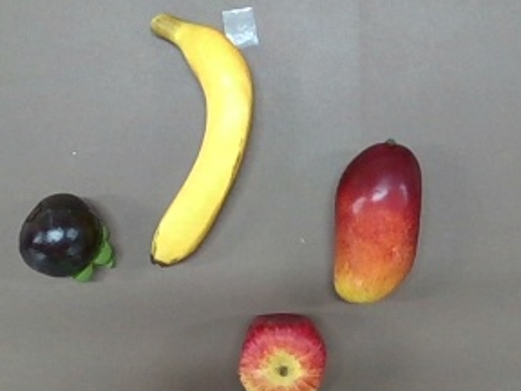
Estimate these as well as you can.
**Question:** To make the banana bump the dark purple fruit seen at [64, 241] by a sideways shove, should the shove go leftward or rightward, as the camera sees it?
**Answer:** Leftward.

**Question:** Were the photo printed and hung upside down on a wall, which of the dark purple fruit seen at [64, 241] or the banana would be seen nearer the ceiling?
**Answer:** The dark purple fruit.

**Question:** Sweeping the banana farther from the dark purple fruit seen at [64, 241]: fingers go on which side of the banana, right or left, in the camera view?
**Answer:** Left.

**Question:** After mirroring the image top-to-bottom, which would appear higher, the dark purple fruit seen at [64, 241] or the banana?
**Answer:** The dark purple fruit.

